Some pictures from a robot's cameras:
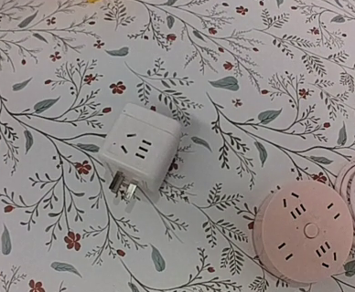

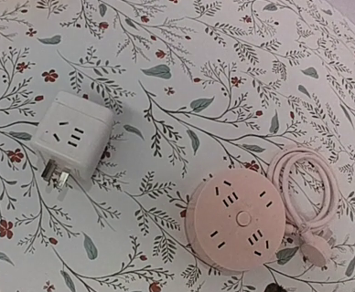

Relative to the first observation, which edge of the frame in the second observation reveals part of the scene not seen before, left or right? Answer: right
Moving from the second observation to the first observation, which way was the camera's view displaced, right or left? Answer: left
